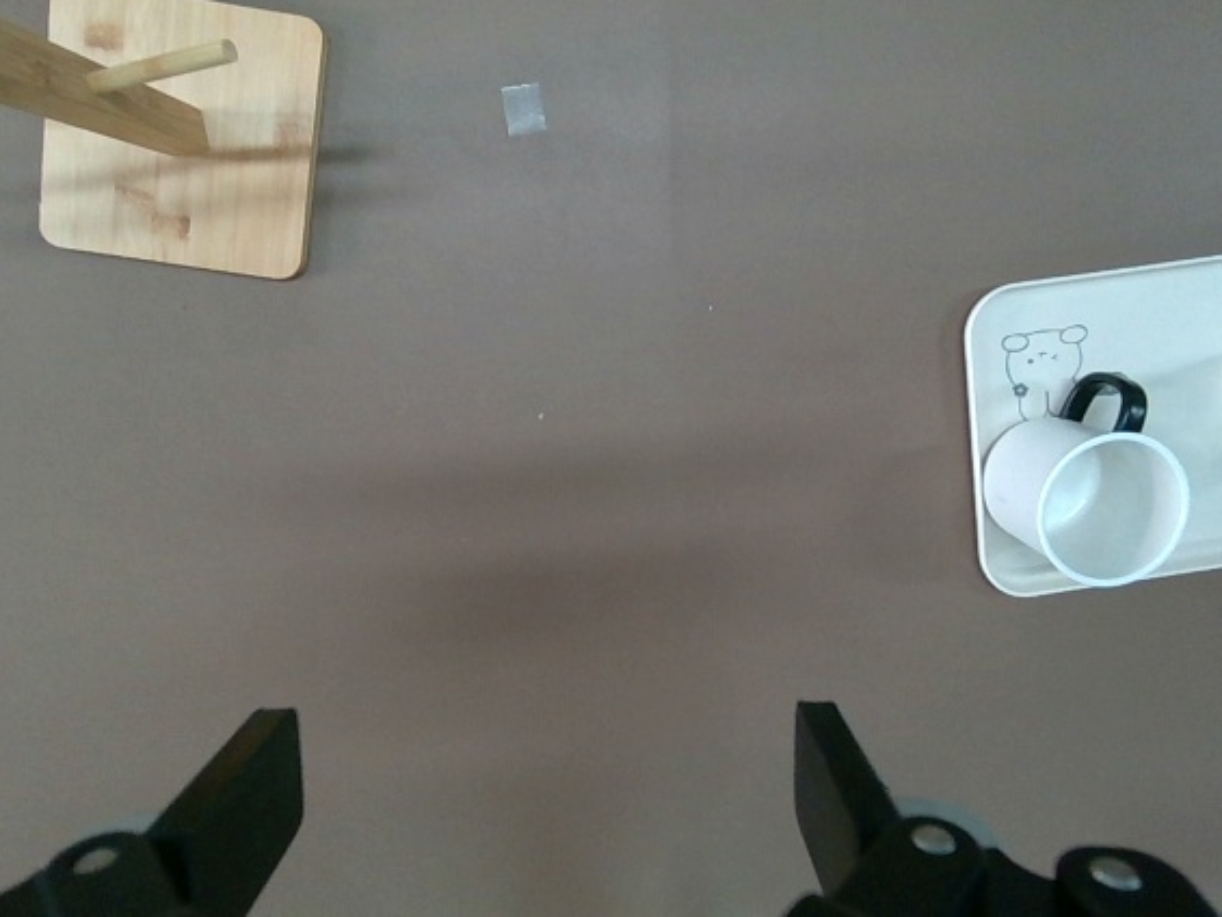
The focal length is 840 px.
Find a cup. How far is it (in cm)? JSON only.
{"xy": [1091, 496], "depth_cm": 58.3}
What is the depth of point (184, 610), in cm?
56.0
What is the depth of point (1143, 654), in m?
0.603
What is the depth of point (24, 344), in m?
0.531
